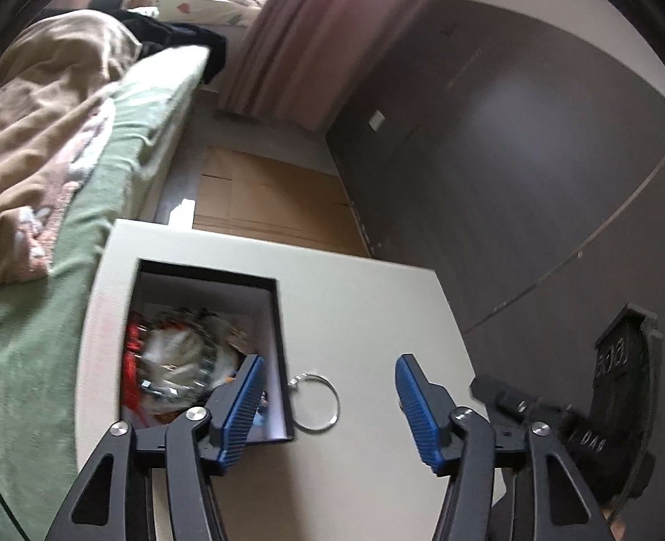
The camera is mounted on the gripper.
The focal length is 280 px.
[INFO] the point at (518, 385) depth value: 0.533 m
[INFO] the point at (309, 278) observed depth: 0.296 m
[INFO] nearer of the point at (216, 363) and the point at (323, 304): the point at (216, 363)
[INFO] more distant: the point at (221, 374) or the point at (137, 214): the point at (137, 214)
